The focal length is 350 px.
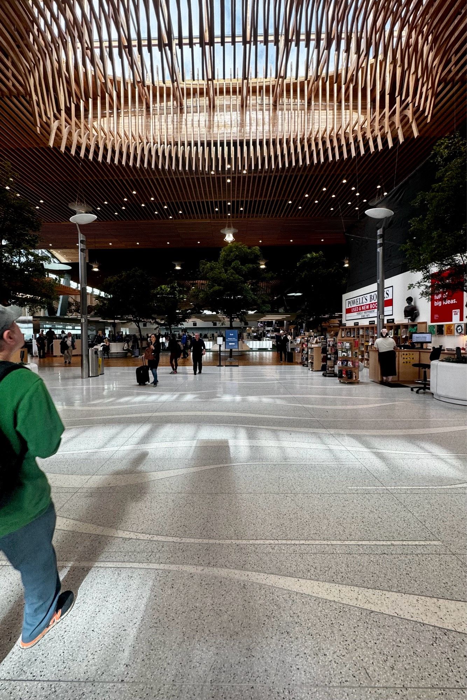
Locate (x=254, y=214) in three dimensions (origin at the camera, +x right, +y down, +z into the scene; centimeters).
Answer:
(105, -688, 1755)

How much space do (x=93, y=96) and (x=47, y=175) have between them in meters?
11.4

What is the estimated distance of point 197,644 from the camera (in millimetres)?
1562

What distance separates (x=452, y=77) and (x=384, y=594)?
366 inches

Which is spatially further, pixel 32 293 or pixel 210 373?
pixel 210 373

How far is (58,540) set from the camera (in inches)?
94.3

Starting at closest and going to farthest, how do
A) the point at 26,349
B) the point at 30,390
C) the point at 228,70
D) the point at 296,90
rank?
the point at 30,390, the point at 296,90, the point at 228,70, the point at 26,349

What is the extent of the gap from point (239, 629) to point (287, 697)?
361 millimetres

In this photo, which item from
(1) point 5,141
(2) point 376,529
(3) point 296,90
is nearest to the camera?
(2) point 376,529

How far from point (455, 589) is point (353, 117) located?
17.1ft

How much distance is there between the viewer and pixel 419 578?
2000 mm

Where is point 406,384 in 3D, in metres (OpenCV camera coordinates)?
(5.03, 1.01, 10.10)

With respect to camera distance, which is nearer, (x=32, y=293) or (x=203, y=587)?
(x=203, y=587)

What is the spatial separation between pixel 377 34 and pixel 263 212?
15.2 metres

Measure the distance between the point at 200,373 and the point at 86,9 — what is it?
10.9 meters

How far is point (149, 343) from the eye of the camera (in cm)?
1091

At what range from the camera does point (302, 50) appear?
4.98 metres

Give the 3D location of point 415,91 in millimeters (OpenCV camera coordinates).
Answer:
(1990, -2824, 3787)

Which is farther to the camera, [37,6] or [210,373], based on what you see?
[210,373]

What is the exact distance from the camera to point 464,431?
16.5 feet

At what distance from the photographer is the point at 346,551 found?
2258 millimetres

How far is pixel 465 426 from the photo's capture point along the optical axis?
5.38m

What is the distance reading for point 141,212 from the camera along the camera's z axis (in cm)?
1731
